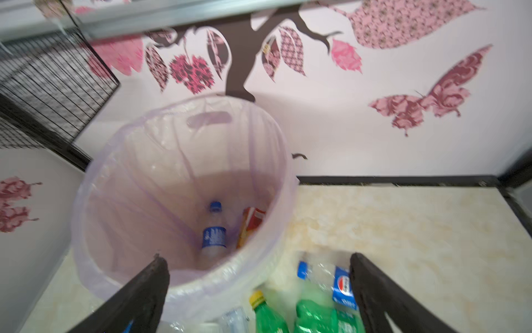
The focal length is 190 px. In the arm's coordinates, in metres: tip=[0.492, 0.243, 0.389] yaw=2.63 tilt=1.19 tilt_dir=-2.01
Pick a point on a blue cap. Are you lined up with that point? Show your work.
Blue cap: pixel (302, 268)
Spot straight below the gripper: (289, 313)
Error right in the picture ≈ 0.035 m
Error up in the picture ≈ 0.064 m
Picture right, in the arm's axes = (cos(yaw), sin(yaw)) = (cos(2.63), sin(2.63)) = (-0.872, 0.490)
Picture up, in the arm's axes = (-sin(yaw), cos(yaw)) = (-0.490, -0.872)
Move = error right · picture right + error up · picture up = 0.035 · (-0.872, 0.490) + 0.064 · (-0.490, -0.872) = (-0.062, -0.039) m
New position = tip + move = (0.492, 0.243) + (-0.062, -0.039) = (0.430, 0.204) m
Distance to move = √((-0.062)² + (-0.039)²) = 0.073 m
Lined up (within 0.02 m)? 0.073 ≥ 0.02, so no
